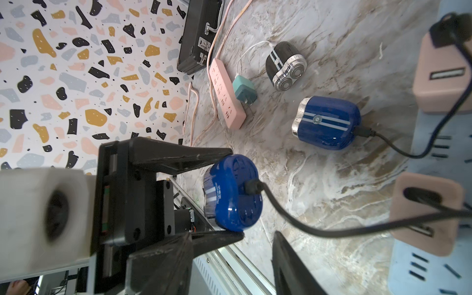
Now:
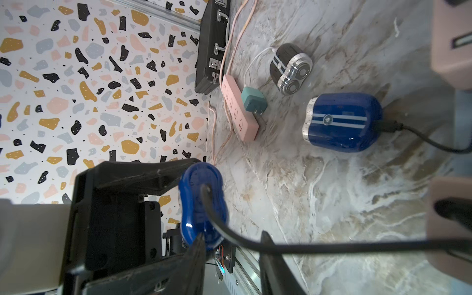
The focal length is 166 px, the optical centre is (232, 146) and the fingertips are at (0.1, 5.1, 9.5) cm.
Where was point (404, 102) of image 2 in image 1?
[377, 114]
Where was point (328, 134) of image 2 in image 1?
[316, 132]
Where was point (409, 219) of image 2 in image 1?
[367, 206]
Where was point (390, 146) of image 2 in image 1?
[362, 148]
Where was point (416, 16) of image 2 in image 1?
[397, 45]
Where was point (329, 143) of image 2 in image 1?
[314, 139]
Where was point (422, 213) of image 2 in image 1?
[378, 201]
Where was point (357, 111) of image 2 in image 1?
[342, 115]
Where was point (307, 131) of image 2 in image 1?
[297, 127]
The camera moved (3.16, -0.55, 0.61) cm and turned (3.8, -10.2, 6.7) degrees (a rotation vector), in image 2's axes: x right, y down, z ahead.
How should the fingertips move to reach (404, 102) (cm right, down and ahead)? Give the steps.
Match in image 1: (377, 114)
Lens distortion: small
Corrected for the turn = (377, 114) rotated by (-3.8, 10.2, -6.7) degrees = (431, 98)
Parallax in x = 431 - 404 = 27 px
Pixels from centre = 431 - 232 = 199 px
Depth = (focal length * move right - pixels from centre * move ahead) / parallax = (166 * 3.16 - 199 * 0.61) / 27 = (524.56 - 121.39) / 27 = 403.17 / 27 = 14.9 cm
Right of the camera: about 15.6 cm
Down from the camera: about -3.7 cm
Offset = (right, down, depth) - fingertips = (15.6, -3.7, 14.9) - (0.1, 5.1, 9.5) = (15.5, -8.8, 5.4) cm
Is that point where the fingertips would close? no
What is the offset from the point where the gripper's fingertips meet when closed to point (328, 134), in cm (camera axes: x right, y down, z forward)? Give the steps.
Match in image 1: (316, 132)
Lens distortion: small
Corrected for the turn = (316, 132) rotated by (-3.8, 10.2, -6.7) degrees = (355, 129)
Parallax in x = 355 - 328 = 27 px
Pixels from centre = 355 - 232 = 123 px
Depth = (focal length * move right - pixels from centre * move ahead) / parallax = (166 * 3.16 - 123 * 0.61) / 27 = (524.56 - 75.03) / 27 = 449.53 / 27 = 16.6 cm
Right of the camera = (x - centre x) * depth / focal length = (328 - 232) * 16.6 / 166 = 9.6 cm
Down from the camera = (y - centre y) * depth / focal length = (134 - 146) * 16.6 / 166 = -1.2 cm
Offset = (right, down, depth) - fingertips = (9.6, -1.2, 16.6) - (0.1, 5.1, 9.5) = (9.5, -6.3, 7.1) cm
Is that point where the fingertips would close? no
